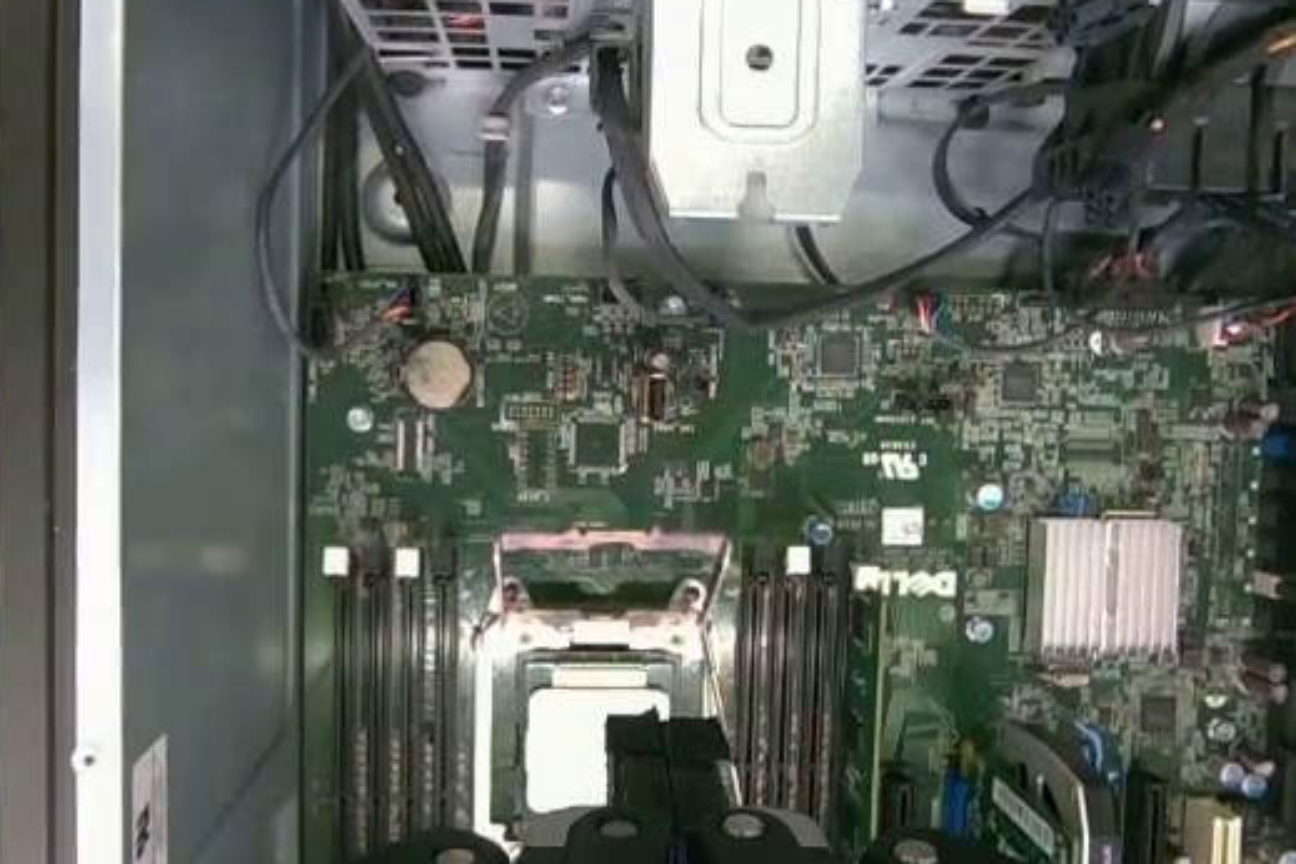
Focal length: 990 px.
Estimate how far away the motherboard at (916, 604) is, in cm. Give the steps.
Physical size ≈ 31.1 cm
Edge pixels: (306, 553), (1261, 634)
Size in the image = √((1261 − 306)² + (634 − 553)²) = 958 px
Distance from the camera = focal length × physical size ÷ size in the image = 990 × 31.1 ÷ 958 = 32.1 cm
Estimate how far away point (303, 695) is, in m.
0.306
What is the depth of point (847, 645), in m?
0.308
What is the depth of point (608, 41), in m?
0.242
